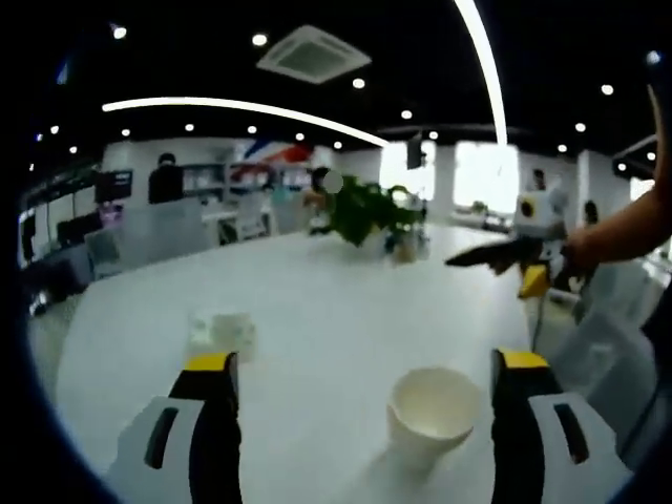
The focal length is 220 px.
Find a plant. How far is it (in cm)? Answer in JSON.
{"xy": [362, 209], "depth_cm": 71.8}
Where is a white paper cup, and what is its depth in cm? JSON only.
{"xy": [435, 401], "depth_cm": 13.2}
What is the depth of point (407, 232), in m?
0.796
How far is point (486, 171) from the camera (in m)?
4.445
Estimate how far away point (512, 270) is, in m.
0.737
